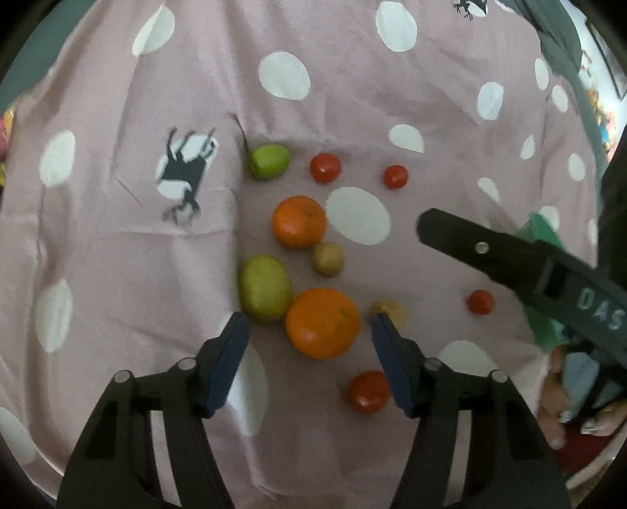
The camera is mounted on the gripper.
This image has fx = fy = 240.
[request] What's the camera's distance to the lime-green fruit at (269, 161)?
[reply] 7.9 inches
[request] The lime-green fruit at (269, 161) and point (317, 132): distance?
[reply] 2.6 inches
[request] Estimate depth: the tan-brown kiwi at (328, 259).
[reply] 6.8 inches
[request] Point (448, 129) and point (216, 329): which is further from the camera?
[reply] point (448, 129)
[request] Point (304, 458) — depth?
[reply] 4.3 inches
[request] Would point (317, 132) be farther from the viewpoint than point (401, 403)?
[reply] yes
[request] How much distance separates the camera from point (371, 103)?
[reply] 10.7 inches
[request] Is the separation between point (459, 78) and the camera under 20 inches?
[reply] yes
